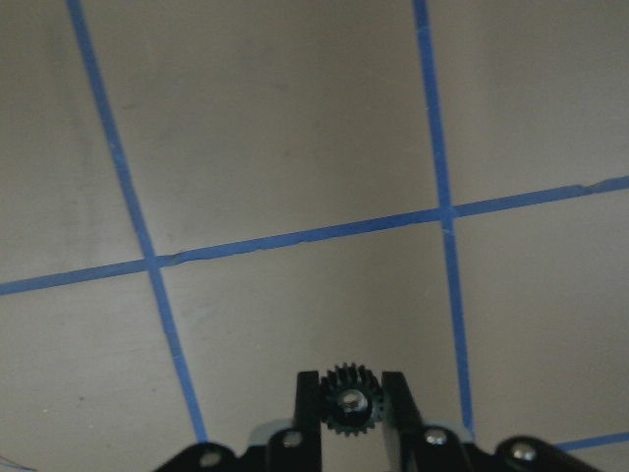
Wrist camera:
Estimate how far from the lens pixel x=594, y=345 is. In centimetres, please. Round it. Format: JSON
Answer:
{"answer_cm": 40}
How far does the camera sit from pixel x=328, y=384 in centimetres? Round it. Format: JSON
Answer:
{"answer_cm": 15}
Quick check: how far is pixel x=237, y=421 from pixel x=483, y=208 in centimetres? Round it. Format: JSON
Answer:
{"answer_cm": 28}
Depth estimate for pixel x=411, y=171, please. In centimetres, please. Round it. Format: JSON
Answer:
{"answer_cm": 35}
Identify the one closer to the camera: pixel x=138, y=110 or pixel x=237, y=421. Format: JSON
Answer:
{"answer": "pixel x=138, y=110"}
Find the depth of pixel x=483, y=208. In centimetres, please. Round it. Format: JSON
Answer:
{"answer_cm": 36}
